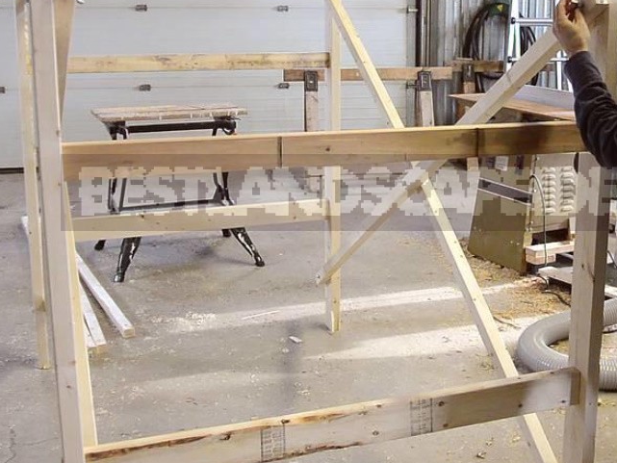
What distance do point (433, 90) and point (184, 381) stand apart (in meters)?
6.07

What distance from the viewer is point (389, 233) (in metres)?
6.19

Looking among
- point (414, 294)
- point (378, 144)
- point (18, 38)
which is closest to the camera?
point (378, 144)

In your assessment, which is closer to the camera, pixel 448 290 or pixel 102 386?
pixel 102 386

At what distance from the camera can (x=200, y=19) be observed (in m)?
8.55

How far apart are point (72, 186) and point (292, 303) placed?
4.01m

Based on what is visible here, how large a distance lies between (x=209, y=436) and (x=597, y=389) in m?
1.02

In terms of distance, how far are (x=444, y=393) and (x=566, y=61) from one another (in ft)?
2.89

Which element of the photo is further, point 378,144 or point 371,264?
point 371,264

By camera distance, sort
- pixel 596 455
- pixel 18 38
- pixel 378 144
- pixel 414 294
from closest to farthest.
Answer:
pixel 378 144 → pixel 596 455 → pixel 18 38 → pixel 414 294

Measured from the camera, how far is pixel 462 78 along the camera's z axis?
8.73 m

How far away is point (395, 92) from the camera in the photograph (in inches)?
355

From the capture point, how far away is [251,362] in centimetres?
397

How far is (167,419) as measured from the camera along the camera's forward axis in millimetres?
3461

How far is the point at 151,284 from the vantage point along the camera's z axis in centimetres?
512

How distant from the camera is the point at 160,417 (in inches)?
137

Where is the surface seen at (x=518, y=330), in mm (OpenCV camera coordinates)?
(1093, 517, 4308)

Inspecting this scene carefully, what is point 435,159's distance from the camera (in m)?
1.99

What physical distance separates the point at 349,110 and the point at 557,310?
486 centimetres

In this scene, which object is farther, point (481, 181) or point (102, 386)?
point (481, 181)

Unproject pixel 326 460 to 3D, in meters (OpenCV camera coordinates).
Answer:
(0.07, 0.84, 3.12)

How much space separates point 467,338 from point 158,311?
1.69 m

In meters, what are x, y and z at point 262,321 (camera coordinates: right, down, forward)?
(-0.24, 0.47, 4.48)
